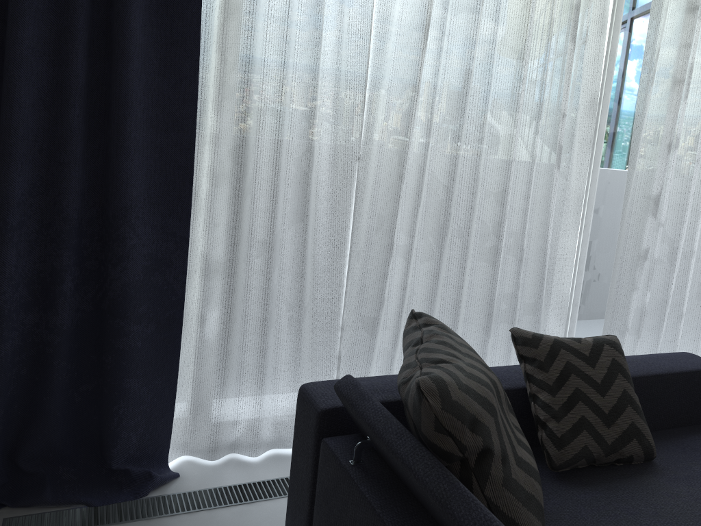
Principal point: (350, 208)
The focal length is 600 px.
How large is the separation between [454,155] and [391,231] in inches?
15.4

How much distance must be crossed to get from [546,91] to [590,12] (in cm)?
36

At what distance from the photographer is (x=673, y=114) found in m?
2.68

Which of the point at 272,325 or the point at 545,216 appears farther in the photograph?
the point at 545,216

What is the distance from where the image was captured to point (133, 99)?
1.78 metres

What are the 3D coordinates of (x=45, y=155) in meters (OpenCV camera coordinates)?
(-0.88, -0.16, 1.74)

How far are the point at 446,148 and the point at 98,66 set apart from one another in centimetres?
126

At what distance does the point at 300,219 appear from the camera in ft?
6.97

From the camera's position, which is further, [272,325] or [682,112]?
[682,112]

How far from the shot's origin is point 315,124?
6.84ft

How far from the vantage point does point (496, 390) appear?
1426mm

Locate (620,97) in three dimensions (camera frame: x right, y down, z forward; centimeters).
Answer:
(130, -53, 290)

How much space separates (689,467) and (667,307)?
48.5 inches

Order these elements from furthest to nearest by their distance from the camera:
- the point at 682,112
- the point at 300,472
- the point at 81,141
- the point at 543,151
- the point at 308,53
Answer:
the point at 682,112, the point at 543,151, the point at 308,53, the point at 81,141, the point at 300,472

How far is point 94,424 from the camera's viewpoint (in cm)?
196

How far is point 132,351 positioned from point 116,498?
46 centimetres

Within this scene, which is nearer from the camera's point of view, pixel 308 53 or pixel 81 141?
pixel 81 141

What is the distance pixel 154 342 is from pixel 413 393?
107 centimetres

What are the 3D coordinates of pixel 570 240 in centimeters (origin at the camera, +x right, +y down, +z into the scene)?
(98, 14, 268)

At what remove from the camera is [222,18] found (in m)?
1.99

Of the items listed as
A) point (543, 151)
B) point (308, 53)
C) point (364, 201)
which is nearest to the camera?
point (308, 53)

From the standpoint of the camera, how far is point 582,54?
253cm

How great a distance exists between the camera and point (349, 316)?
2304 mm
